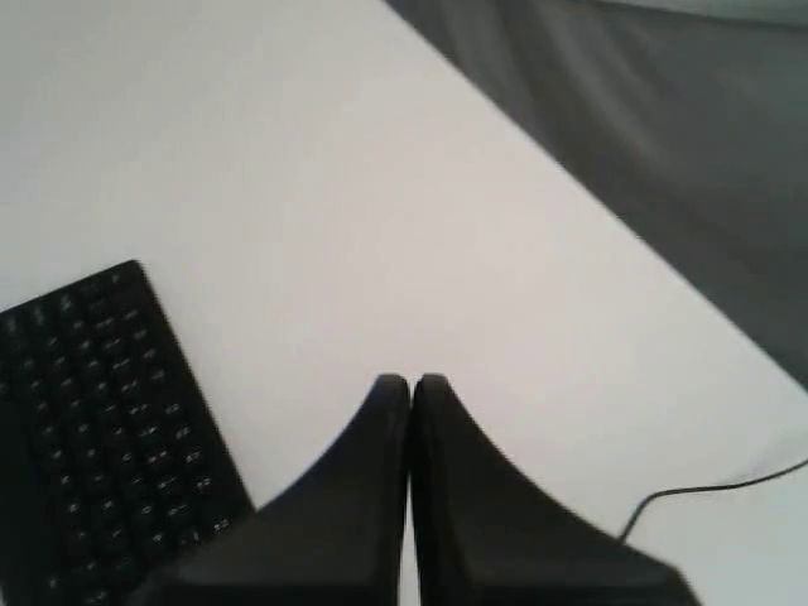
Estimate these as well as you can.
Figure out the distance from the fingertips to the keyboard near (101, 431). Straight-line range from the fingertips to the keyboard near (101, 431): 0.360 m.
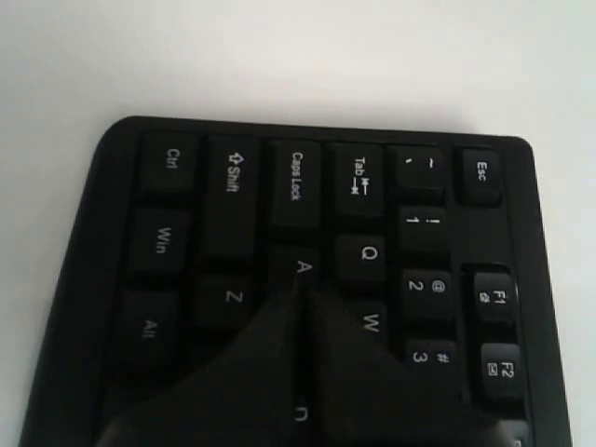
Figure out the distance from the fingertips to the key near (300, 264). Straight-line range from the fingertips to the key near (300, 264): 0.019 m.
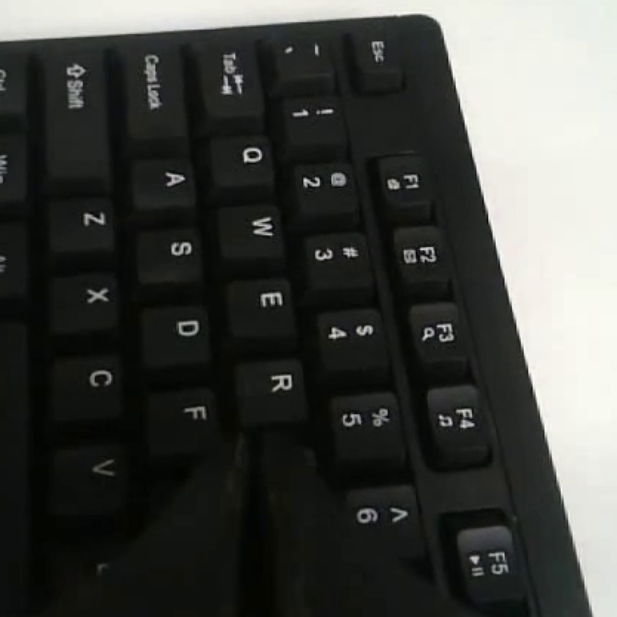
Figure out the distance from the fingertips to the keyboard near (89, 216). Straight-line range from the fingertips to the keyboard near (89, 216): 0.081 m.
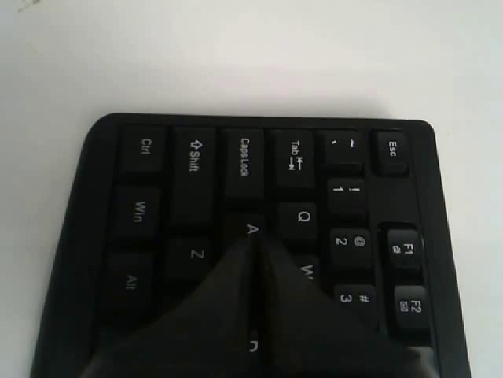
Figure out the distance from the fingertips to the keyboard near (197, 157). Straight-line range from the fingertips to the keyboard near (197, 157): 0.051 m.
